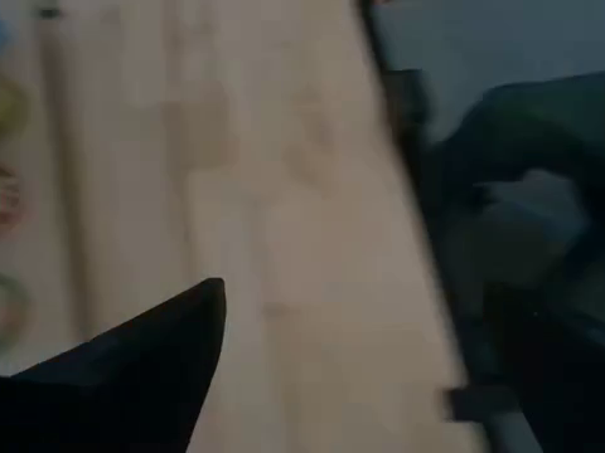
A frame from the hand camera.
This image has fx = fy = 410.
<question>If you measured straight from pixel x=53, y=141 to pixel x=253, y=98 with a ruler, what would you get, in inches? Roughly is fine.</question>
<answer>7in.</answer>
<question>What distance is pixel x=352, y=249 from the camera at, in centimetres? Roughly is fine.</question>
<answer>37cm.</answer>
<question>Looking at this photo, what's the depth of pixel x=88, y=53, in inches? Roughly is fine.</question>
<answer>17in.</answer>
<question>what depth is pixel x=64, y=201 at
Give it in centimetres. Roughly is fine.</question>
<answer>34cm.</answer>
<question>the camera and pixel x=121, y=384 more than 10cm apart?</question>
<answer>No.</answer>
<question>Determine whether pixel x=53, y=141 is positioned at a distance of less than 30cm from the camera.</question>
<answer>No.</answer>
